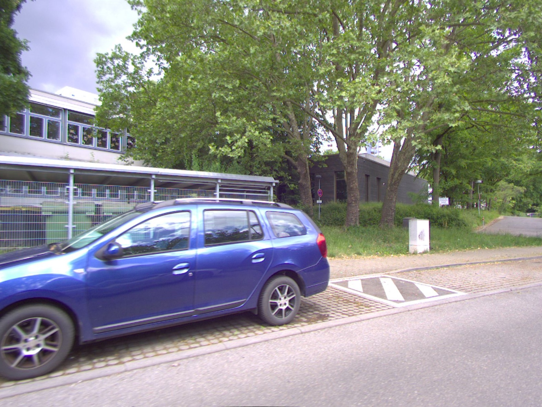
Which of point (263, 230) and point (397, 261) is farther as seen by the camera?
point (397, 261)

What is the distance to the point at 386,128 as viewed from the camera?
9.29 m

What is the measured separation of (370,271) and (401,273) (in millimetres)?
693

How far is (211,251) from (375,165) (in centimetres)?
3715

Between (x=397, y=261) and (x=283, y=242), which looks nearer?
(x=283, y=242)

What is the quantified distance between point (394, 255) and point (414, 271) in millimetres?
2303

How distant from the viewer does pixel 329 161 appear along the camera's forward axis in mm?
33755

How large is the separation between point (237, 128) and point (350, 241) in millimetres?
5472

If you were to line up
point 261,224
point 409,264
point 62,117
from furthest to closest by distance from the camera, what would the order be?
point 62,117 → point 409,264 → point 261,224

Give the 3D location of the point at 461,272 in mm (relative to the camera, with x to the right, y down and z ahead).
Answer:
(4422, 1540, 7890)

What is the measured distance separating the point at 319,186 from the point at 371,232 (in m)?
19.8

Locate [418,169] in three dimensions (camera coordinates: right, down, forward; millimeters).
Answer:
(15349, -3387, 35145)

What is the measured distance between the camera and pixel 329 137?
30802 mm

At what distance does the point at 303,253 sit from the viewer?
4.47 metres

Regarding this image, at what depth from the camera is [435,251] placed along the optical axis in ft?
36.4

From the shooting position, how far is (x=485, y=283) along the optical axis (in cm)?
680

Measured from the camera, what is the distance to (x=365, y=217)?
25988mm

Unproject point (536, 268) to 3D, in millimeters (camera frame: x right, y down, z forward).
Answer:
(6597, 1549, 8485)

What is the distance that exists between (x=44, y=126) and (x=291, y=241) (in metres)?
25.8

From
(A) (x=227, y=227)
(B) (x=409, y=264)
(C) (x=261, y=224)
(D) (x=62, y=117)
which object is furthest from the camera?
(D) (x=62, y=117)

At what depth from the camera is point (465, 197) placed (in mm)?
36754

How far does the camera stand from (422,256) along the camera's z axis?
995 centimetres

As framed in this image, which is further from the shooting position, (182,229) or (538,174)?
(538,174)
